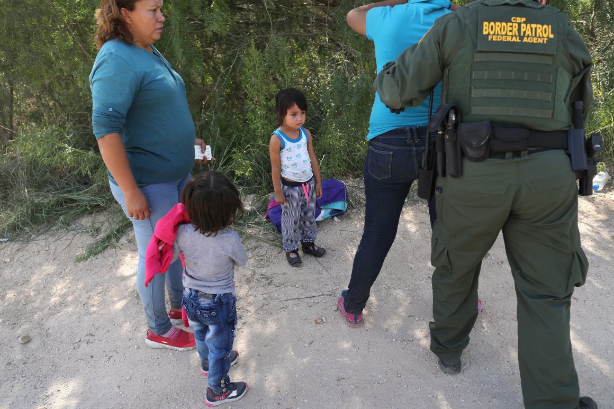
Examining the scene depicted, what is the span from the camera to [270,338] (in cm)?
289

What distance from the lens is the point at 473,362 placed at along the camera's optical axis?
103 inches

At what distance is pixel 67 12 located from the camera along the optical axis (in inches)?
159

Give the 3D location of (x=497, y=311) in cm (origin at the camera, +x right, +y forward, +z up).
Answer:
(124, 302, -70)

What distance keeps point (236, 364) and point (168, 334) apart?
0.47 m

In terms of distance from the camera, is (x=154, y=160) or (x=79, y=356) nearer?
(x=154, y=160)

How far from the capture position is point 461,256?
2146mm

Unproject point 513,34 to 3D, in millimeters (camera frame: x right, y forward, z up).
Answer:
(814, 1835, 672)

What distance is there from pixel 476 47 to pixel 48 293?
3332mm

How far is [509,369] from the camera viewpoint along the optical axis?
2.55 m

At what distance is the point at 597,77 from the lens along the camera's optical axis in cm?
476

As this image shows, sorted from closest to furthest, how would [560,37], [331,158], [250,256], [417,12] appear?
[560,37]
[417,12]
[250,256]
[331,158]

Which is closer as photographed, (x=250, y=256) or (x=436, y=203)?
(x=436, y=203)

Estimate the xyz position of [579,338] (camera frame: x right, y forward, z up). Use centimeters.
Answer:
(161, 276, -79)

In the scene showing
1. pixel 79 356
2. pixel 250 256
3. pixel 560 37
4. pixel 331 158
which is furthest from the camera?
pixel 331 158

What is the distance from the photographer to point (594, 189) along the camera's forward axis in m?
4.51

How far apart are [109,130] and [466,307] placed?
1924mm

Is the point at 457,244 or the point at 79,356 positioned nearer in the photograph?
the point at 457,244

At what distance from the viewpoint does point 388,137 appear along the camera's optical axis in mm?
2359

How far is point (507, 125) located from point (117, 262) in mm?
3116

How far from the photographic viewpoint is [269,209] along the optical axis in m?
4.16

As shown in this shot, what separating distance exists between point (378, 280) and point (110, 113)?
2165 mm

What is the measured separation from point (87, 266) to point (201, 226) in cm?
216
